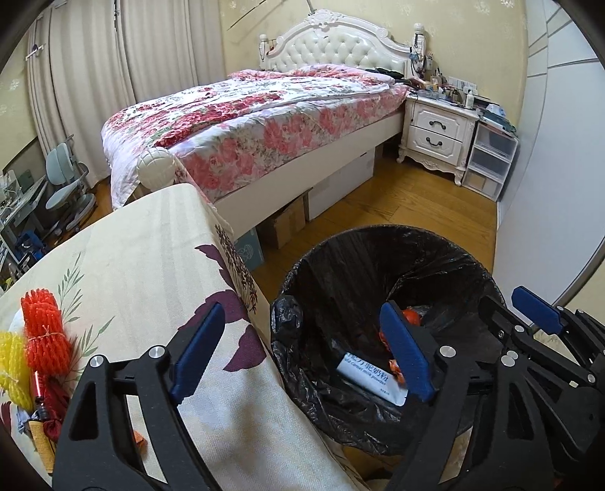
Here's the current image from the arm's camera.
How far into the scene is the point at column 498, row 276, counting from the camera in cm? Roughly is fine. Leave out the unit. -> 76
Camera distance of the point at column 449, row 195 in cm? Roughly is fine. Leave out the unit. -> 134
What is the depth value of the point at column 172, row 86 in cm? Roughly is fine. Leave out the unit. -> 199
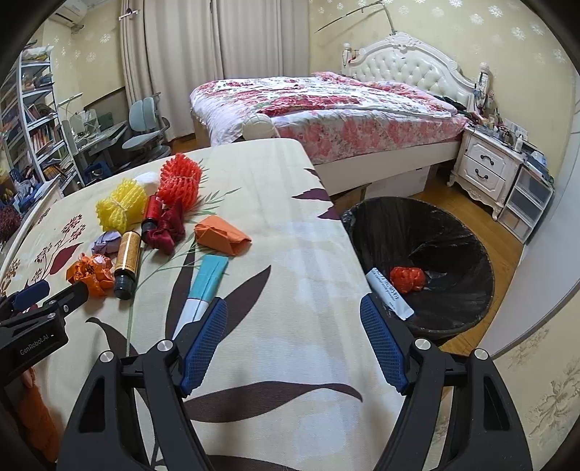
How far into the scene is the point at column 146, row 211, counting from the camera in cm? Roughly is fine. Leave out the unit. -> 22
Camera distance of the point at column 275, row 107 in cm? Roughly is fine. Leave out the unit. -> 64
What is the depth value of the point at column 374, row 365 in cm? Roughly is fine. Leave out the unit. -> 13
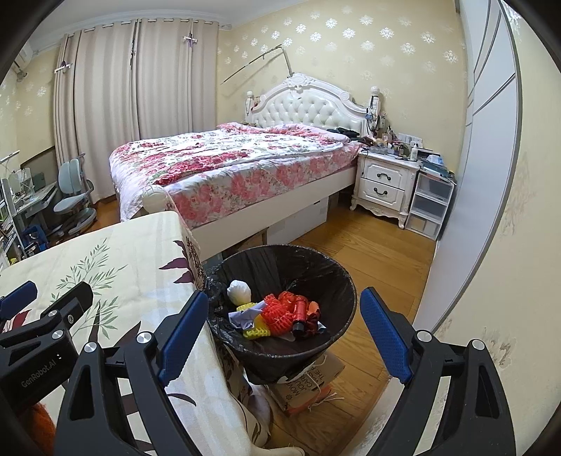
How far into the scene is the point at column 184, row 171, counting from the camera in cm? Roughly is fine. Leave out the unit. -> 75
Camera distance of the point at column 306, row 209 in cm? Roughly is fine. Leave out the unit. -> 147
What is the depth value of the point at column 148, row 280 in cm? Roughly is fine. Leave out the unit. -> 27
